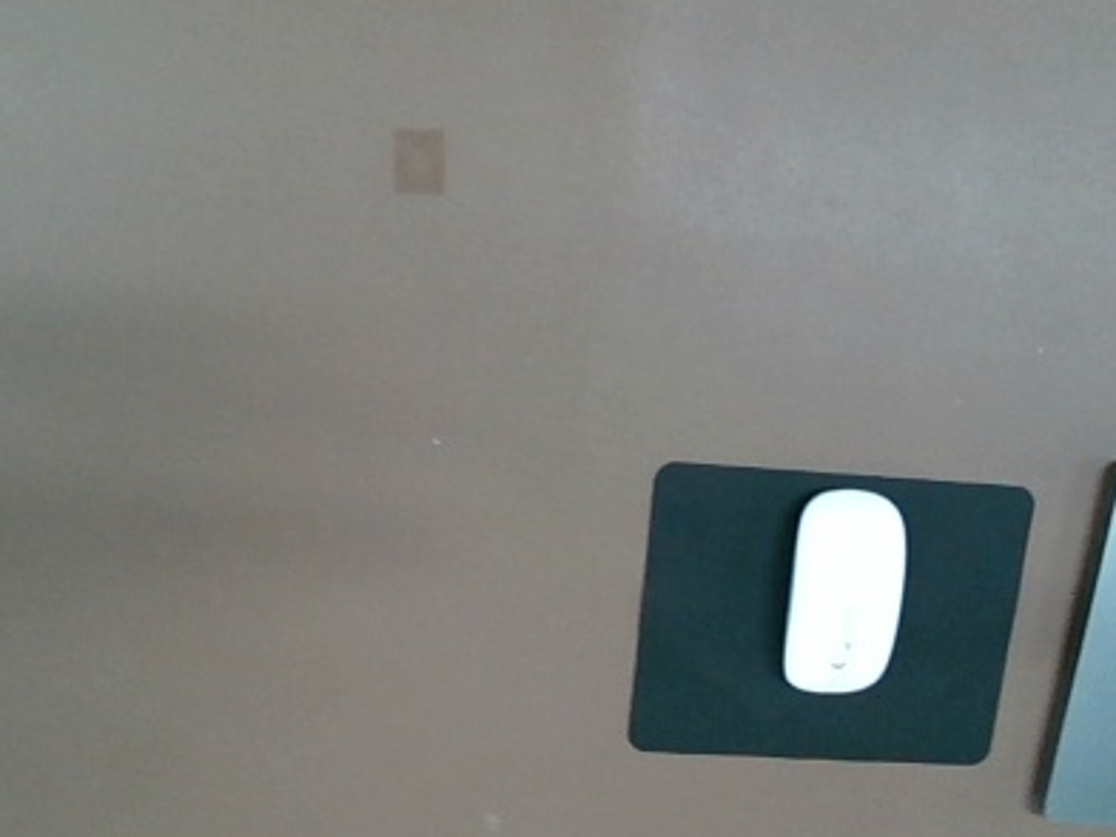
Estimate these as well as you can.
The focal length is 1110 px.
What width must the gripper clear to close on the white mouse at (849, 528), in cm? 5.9
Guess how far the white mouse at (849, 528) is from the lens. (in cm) 57.9
